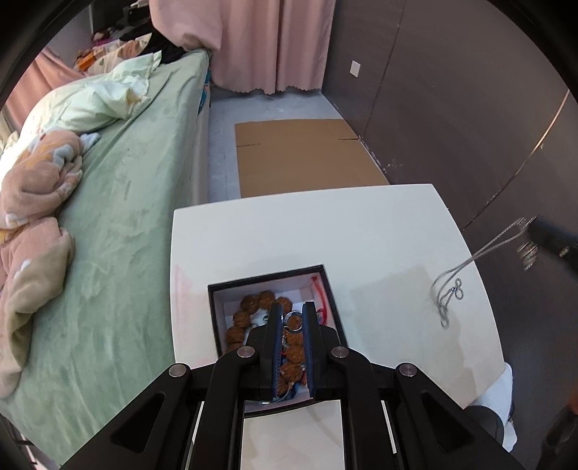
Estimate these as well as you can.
The z-distance from the camera to the green sheet @ (x=126, y=216) is 271mm.
The range from the camera to the dark wall @ (x=451, y=108) is 481mm.
distance from the white table @ (x=296, y=235) to the dark wall @ (x=451, y=108) is roughly 734mm
The camera is separated from the white table @ (x=296, y=235) by 276mm.
Comparing the black jewelry box @ (x=325, y=285) with the point at (x=149, y=226), the nearer to the camera is the black jewelry box @ (x=325, y=285).
